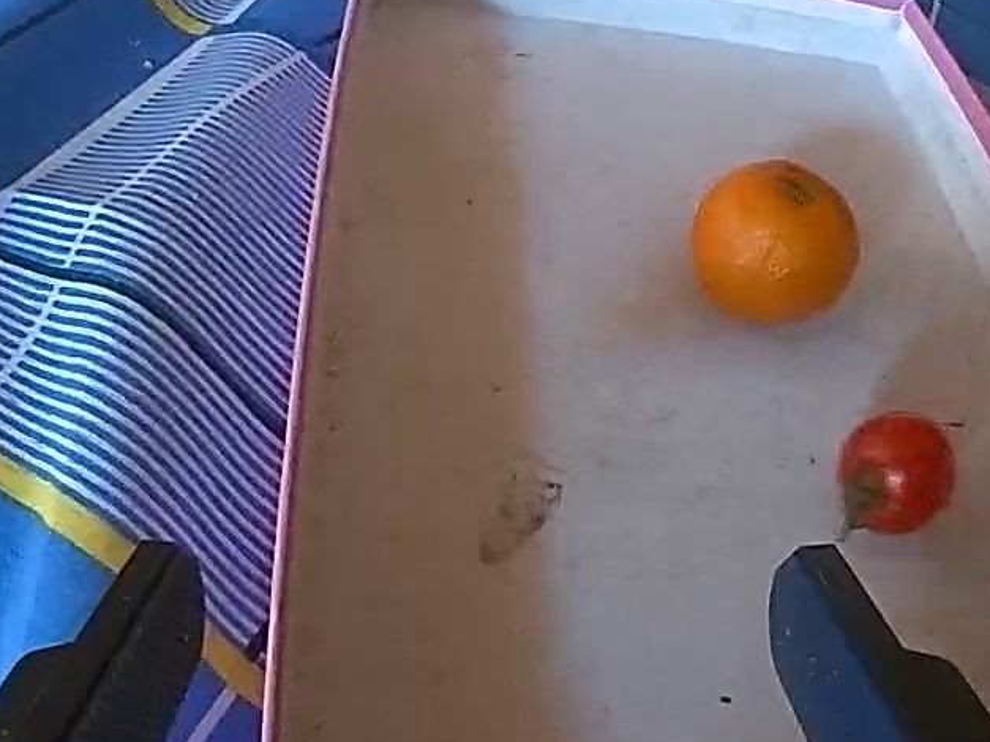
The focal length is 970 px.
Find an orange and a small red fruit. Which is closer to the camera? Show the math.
Orange: at (776, 239), depth ≈ 21.0 cm
Small red fruit: at (899, 460), depth ≈ 18.4 cm
Depths: 18.4 < 21.0
Closer: small red fruit
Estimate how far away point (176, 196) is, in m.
0.22
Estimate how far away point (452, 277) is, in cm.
23.1
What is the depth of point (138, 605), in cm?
9.3
